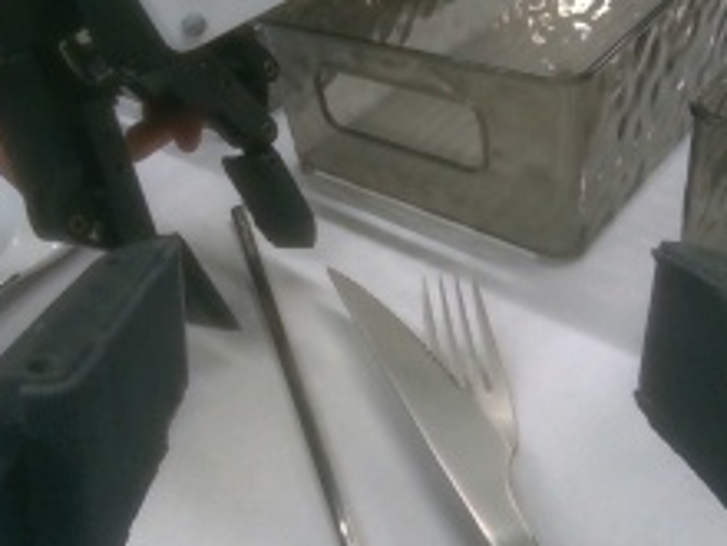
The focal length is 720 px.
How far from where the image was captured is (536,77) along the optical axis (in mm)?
224

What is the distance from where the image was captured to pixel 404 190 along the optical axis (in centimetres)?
30.6

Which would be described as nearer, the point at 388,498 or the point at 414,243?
the point at 388,498

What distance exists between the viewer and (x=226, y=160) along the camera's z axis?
10.43 inches

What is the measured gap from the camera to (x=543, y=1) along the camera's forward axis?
1.468 feet

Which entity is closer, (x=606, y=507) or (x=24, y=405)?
(x=24, y=405)

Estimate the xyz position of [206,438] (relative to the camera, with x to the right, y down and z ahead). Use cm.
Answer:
(-5.1, 5.4, 23.7)

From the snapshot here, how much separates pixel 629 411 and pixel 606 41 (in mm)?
253

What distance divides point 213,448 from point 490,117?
0.473 ft

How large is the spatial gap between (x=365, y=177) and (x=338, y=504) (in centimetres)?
15.4

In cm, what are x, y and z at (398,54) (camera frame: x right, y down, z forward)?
(1.2, -7.9, 25.6)

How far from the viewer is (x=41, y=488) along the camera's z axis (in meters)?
0.070

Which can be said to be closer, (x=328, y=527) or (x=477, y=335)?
(x=328, y=527)

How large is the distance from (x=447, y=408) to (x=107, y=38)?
0.146 meters

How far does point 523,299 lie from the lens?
261 mm

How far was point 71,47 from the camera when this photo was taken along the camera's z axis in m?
0.192

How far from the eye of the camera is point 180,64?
0.228 m
